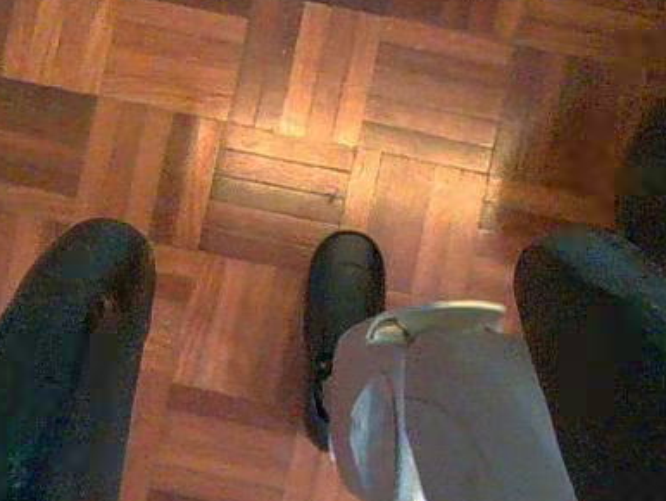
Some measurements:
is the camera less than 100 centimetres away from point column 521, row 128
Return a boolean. True
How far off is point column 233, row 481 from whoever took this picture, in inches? Around 25.9 inches.
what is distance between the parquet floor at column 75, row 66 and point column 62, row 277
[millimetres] Around 620 millimetres.
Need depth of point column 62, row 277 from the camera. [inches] Around 3.1 inches.
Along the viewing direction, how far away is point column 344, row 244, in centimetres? Around 63.3 centimetres.
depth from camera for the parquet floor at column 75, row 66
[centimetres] Around 63.6 centimetres.
